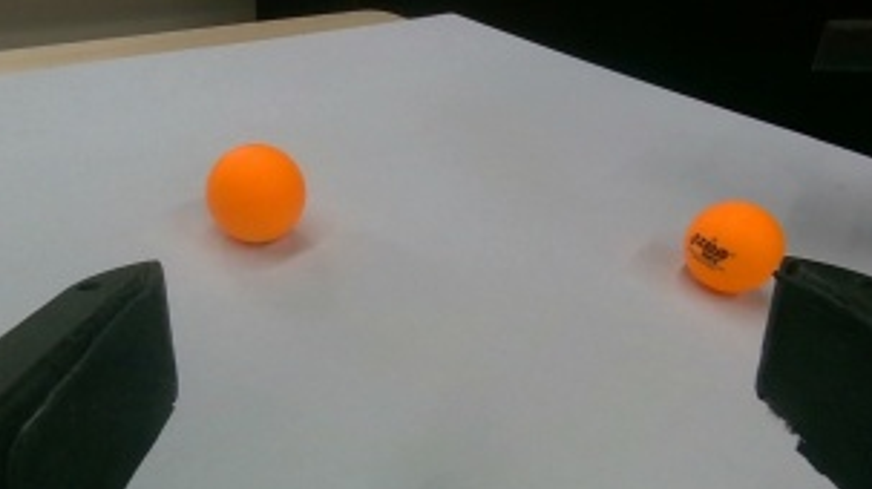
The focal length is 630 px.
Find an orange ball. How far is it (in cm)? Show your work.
Location: (257, 182)
Opposite edges: (256, 145), (256, 243)
Apparent size = 243 - 145 = 98 px
Real size ≈ 3.9 cm
Distance = focal length × real size / apparent size = 630 × 3.9 / 98 = 25.1 cm
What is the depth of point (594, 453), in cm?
19.4
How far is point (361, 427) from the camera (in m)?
0.189
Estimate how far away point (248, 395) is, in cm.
19.3
